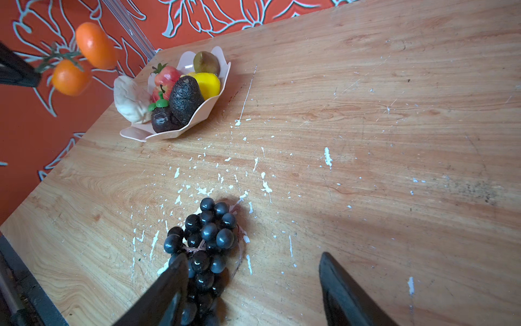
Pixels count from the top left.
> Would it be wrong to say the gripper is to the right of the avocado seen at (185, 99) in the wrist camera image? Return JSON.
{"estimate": "no"}
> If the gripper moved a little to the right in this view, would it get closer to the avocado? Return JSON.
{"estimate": "no"}
